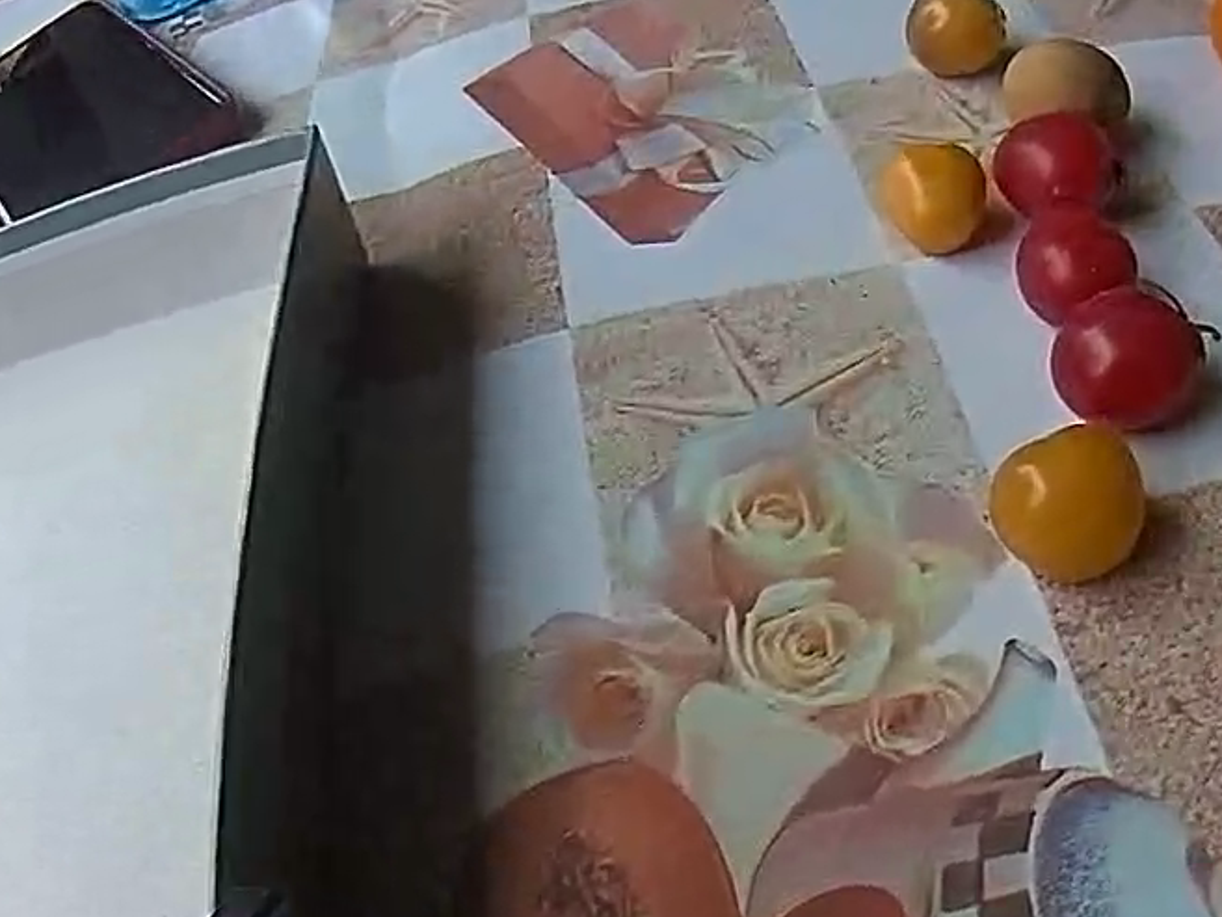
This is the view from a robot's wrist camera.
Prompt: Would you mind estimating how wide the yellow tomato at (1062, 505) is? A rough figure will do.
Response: 2 cm

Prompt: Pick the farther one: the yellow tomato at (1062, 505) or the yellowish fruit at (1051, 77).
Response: the yellowish fruit

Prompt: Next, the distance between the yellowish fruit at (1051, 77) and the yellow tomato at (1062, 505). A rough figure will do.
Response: 11 cm

